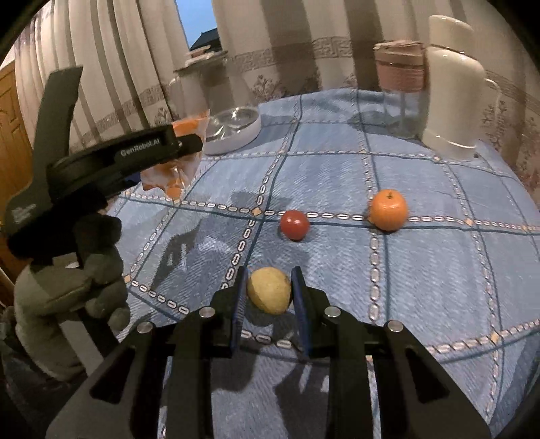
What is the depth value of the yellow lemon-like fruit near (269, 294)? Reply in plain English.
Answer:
Estimated at 0.105 m.
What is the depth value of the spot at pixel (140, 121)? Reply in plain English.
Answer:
Estimated at 0.555 m.
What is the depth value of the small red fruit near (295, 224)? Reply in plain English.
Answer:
Estimated at 0.189 m.
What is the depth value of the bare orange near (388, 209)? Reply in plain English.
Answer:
Estimated at 0.164 m.
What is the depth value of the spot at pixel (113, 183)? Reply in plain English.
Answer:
Estimated at 0.102 m.
